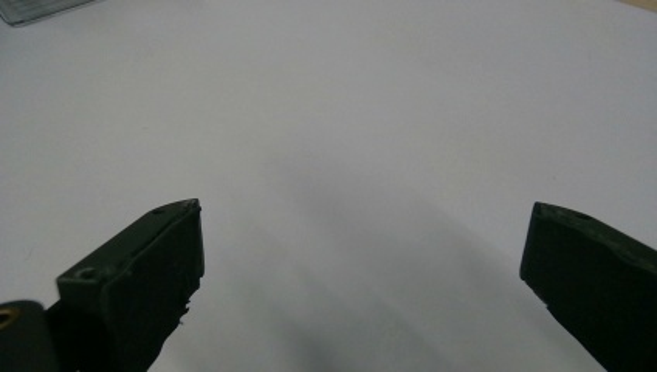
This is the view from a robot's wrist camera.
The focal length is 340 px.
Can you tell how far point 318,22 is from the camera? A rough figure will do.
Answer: roughly 26cm
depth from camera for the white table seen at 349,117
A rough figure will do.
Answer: roughly 20cm
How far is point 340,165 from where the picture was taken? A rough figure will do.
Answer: roughly 18cm
